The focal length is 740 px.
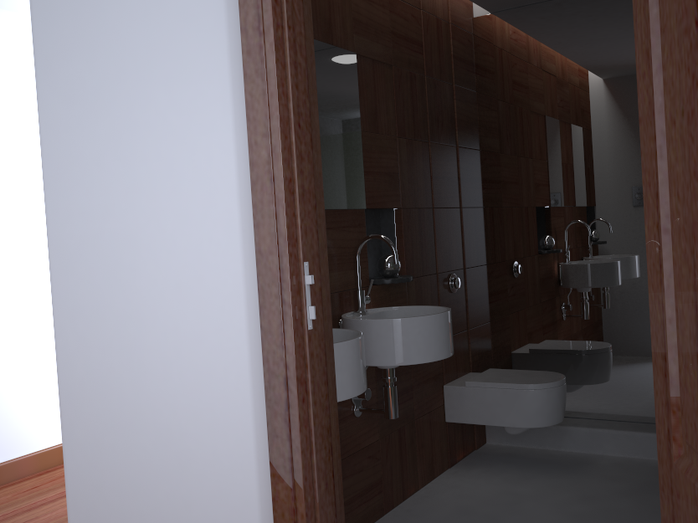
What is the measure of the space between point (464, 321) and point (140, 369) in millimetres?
2311

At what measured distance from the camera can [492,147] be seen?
403 cm

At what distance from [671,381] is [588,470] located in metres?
2.64

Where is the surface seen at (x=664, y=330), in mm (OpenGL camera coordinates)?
(444, -98, -1031)

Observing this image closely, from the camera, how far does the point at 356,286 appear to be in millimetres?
2959

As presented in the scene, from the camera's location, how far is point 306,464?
1499 millimetres

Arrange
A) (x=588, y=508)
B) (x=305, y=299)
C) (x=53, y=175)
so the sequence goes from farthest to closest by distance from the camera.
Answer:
(x=588, y=508), (x=53, y=175), (x=305, y=299)

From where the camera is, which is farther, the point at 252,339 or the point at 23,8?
the point at 23,8

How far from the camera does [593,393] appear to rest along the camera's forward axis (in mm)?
3818

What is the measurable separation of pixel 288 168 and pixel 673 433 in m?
0.85

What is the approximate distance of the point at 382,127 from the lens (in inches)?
126

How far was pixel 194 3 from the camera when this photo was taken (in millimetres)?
1623

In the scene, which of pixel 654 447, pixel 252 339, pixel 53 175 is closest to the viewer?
pixel 252 339

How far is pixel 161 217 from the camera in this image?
5.64 ft

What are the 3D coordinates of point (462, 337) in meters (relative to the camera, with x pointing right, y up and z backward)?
(0.58, -0.39, -3.79)

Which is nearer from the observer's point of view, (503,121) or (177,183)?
(177,183)

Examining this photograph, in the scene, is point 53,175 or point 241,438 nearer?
point 241,438

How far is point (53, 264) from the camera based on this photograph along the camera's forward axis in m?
1.94

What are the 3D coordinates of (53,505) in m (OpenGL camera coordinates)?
(-1.37, -1.13, -3.52)

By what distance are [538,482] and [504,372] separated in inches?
22.0

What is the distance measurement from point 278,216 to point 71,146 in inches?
27.8

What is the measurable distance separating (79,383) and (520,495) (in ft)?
6.68

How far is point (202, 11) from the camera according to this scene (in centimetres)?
161
